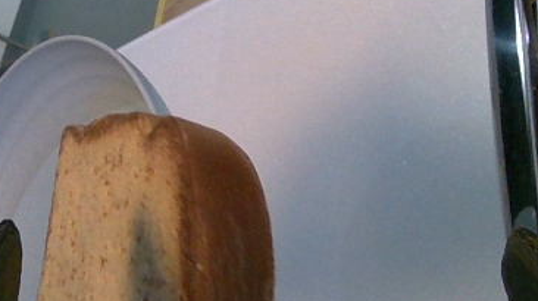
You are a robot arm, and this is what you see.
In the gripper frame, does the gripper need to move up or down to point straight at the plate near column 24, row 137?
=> Move the gripper down.
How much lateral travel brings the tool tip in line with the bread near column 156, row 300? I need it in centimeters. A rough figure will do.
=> 2 centimeters left, more or less.
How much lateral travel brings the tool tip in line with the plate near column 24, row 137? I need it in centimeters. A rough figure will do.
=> 10 centimeters left, more or less.
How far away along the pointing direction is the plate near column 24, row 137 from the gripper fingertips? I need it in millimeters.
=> Around 170 millimeters forward.
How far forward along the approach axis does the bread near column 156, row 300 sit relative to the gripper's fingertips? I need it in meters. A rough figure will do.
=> Around 0.01 meters to go.
